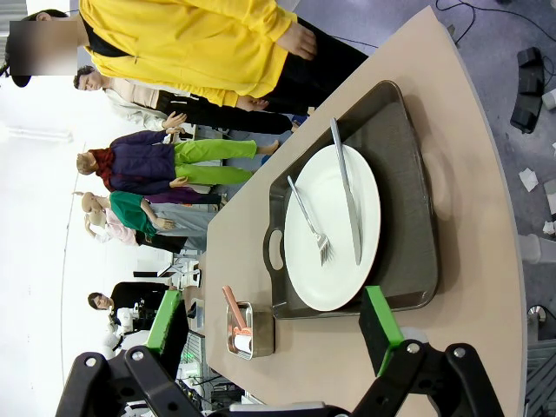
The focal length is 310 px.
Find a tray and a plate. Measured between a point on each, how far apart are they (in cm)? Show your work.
Tray: pixel (377, 126), depth ≈ 42.5 cm
Plate: pixel (325, 287), depth ≈ 47.0 cm
Difference across the image ≈ 24.8 cm
Depth difference = 47.0 - 42.5 = 4.5 cm
Total distance = √(difference across the image² + depth difference²) = √(24.8² + 4.5²) = 25.2 cm
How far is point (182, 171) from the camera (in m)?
2.681
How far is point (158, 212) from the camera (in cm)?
252.5
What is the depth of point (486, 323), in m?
0.243
